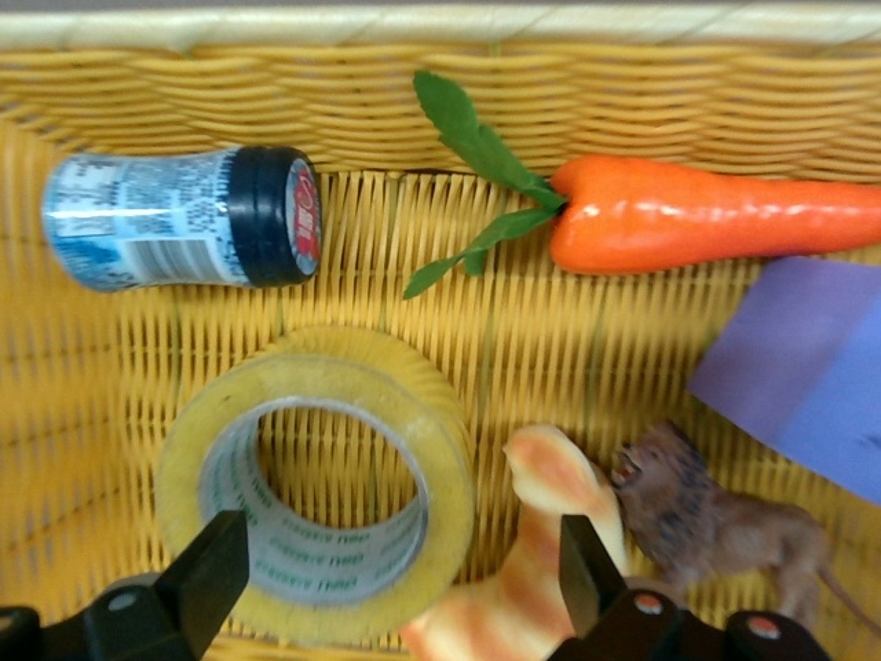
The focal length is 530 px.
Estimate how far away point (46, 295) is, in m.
0.202
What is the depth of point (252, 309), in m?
0.222
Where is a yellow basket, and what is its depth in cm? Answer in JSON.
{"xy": [750, 90], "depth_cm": 15.5}
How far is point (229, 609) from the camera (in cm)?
13.7
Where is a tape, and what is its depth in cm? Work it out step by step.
Location: (328, 585)
Edge pixels: (225, 374), (434, 601)
Span in pixels = sqrt((434 - 225)^2 + (601 - 374)^2) = 309 px
Real span: about 10.9 cm
Depth = focal length * real span / span in pixels = 530 * 10.9 / 309 = 18.7 cm
